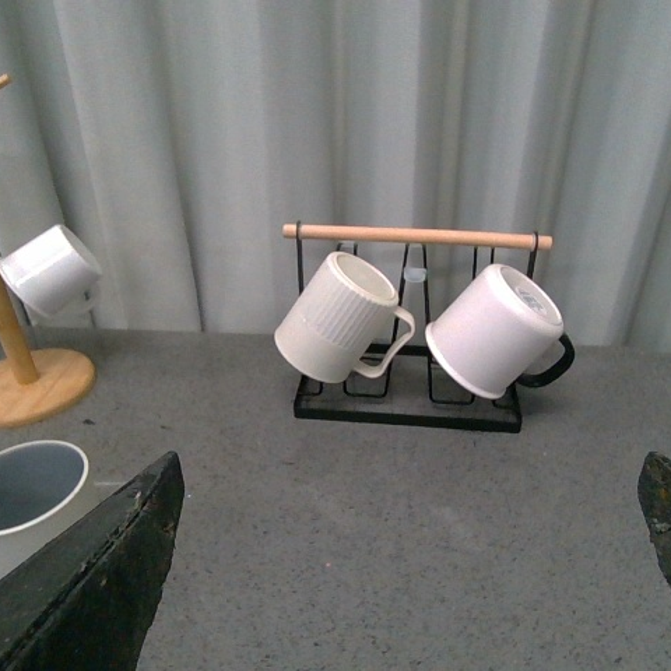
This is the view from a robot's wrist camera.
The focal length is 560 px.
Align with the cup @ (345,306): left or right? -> Pretty sure it's left.
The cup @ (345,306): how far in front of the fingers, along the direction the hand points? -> About 34.8 cm.
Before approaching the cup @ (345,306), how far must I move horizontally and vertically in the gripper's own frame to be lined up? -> Move 1.7 cm to the left and 14.1 cm down.
